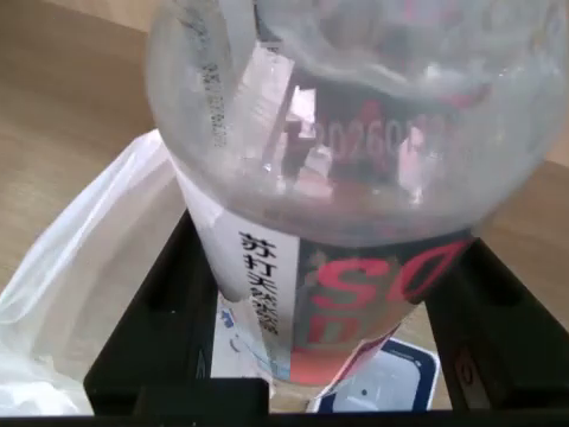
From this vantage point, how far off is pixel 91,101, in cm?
48.6 centimetres
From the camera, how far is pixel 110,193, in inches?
13.6 inches
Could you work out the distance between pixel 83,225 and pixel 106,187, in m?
0.039 metres
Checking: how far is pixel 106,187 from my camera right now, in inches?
13.4 inches
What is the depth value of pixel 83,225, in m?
0.341 metres
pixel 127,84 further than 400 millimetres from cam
Yes
